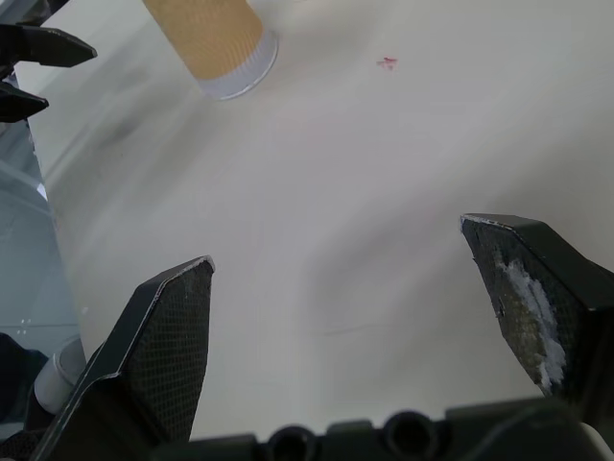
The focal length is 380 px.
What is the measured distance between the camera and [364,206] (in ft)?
0.59

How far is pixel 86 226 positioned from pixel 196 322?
21.8cm

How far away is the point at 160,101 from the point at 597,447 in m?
0.32

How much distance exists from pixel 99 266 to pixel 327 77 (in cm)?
18.8

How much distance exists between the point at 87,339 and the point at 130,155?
0.441 feet

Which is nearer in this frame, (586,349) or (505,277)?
(586,349)

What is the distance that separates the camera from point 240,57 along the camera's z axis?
25.8 centimetres

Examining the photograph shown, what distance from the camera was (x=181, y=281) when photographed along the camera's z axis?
0.277ft

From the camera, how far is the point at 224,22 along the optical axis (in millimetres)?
236

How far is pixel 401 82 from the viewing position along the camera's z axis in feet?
0.69

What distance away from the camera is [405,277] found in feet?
0.51

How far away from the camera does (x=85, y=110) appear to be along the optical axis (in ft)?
1.12

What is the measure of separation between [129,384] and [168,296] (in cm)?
2.0

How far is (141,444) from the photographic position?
0.07 meters

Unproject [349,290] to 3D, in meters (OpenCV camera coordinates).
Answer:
(0.020, 0.026, 0.161)

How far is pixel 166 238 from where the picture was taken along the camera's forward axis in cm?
22.1

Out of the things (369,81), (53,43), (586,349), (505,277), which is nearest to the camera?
(586,349)

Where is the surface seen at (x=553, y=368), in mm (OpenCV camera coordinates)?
(45, 25, 67)

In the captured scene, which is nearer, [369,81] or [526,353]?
[526,353]

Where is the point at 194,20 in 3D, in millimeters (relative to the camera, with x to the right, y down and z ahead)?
(-67, -130, 233)

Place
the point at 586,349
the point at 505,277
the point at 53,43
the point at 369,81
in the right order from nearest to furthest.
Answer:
the point at 586,349 < the point at 505,277 < the point at 369,81 < the point at 53,43

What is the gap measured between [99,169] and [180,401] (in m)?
0.27

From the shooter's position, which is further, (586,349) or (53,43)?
(53,43)
